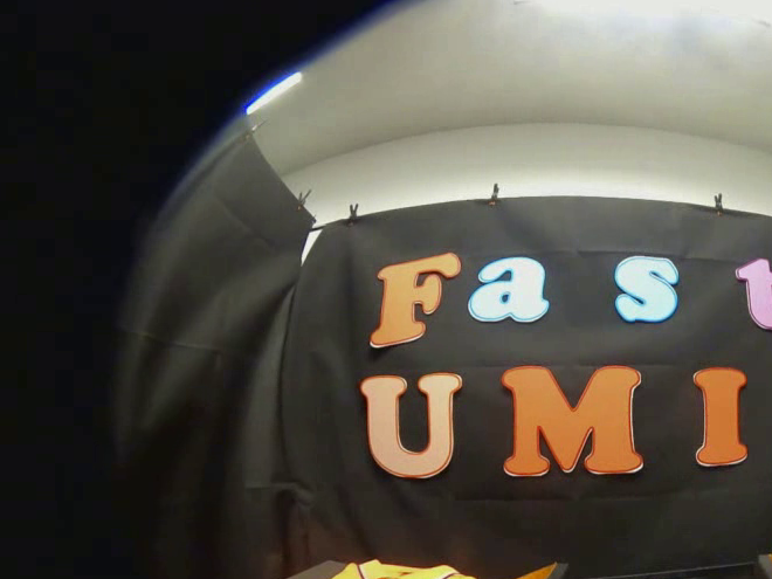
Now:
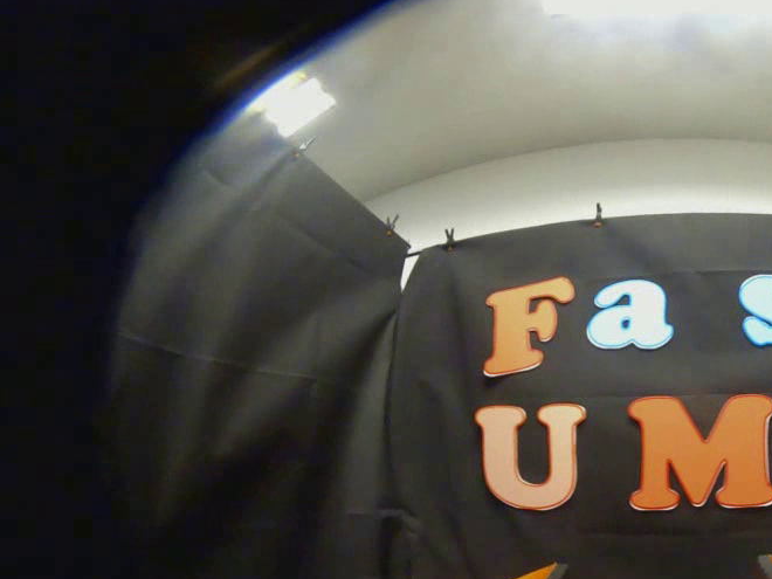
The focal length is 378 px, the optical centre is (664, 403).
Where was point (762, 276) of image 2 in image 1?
[638, 257]
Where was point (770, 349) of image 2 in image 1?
[639, 325]
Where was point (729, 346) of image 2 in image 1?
[601, 322]
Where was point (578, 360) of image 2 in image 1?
[458, 332]
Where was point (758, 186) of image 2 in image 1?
[656, 173]
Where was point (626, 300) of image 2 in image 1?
[507, 275]
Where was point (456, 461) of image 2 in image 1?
[343, 431]
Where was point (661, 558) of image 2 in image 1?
[533, 523]
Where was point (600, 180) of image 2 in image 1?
[503, 161]
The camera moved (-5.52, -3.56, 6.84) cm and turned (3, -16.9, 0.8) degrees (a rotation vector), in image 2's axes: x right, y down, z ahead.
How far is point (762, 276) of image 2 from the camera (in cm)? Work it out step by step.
Same point in image 1: (638, 257)
Lens distortion: too large to triangulate
Estimated depth ≈ 104.9 cm
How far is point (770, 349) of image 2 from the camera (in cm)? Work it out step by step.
Same point in image 1: (639, 325)
Lens distortion: too large to triangulate
Estimated depth ≈ 99.1 cm
